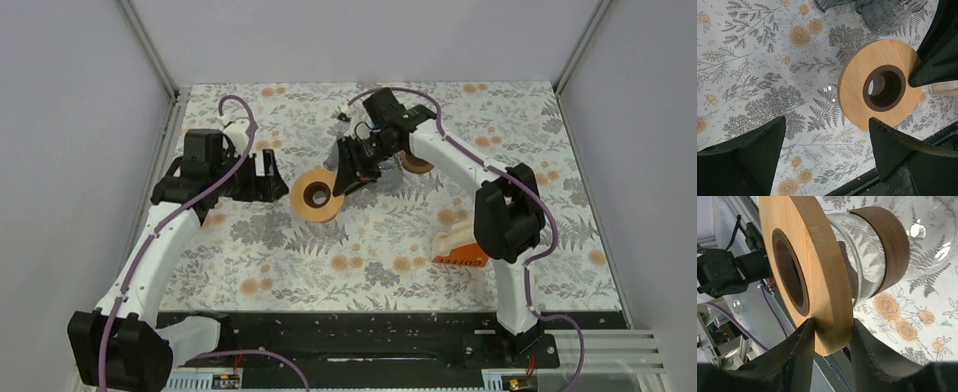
Distance from the fingertips to the dripper located at [819, 255]: 5.5 cm.
